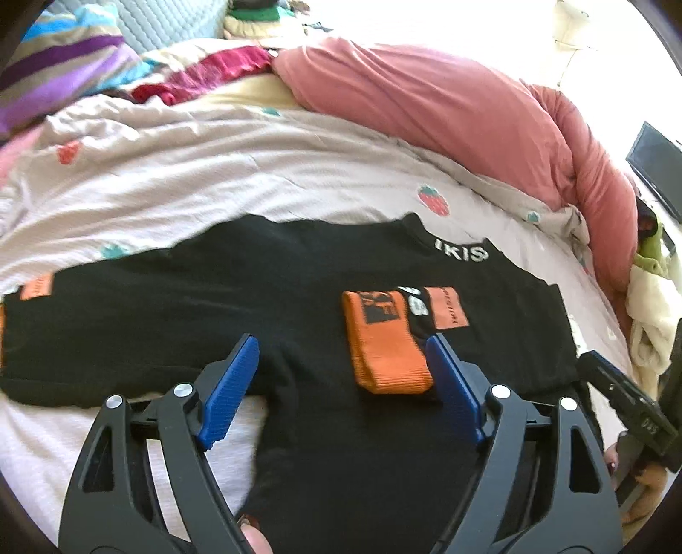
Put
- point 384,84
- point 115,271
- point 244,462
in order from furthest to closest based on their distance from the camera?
point 384,84, point 115,271, point 244,462

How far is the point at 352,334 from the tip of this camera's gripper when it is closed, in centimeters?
6.1

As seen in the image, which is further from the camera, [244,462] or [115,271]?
[115,271]

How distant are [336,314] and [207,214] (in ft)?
0.53

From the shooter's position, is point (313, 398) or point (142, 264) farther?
point (142, 264)

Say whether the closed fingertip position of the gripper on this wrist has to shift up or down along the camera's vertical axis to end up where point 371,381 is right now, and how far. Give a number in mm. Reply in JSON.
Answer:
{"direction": "down", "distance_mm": 37}

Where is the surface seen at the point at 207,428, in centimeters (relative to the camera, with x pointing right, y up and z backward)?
(-3.9, -4.6, -6.0)

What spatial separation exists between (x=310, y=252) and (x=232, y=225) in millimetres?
71

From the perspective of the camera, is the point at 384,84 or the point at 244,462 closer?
the point at 244,462

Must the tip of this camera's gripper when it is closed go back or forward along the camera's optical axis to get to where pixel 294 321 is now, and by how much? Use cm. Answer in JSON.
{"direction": "forward", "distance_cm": 4.4}

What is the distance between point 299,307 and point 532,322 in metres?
0.28

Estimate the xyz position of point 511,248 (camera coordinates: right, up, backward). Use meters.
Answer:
(0.286, 0.039, -0.372)

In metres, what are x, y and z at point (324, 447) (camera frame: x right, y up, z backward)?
(-0.009, -0.101, -0.127)

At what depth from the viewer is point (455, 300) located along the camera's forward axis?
0.25m

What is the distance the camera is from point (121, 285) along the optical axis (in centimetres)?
15.7

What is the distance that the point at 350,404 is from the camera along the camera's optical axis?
0.498 ft

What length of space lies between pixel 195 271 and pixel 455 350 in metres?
0.23

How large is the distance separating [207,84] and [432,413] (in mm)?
762

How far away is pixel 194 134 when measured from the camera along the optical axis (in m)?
0.29

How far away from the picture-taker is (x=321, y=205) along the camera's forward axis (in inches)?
11.39

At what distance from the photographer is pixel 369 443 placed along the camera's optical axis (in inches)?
5.36

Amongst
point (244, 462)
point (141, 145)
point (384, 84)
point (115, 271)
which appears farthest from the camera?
point (384, 84)

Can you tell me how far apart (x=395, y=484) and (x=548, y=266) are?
473 millimetres

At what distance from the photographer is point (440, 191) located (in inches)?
16.22

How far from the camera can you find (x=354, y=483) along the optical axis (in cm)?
11.3

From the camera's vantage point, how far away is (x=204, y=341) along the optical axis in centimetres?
13.9

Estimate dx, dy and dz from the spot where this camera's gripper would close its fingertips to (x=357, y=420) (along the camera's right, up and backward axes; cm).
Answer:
(1.1, -5.8, -1.5)
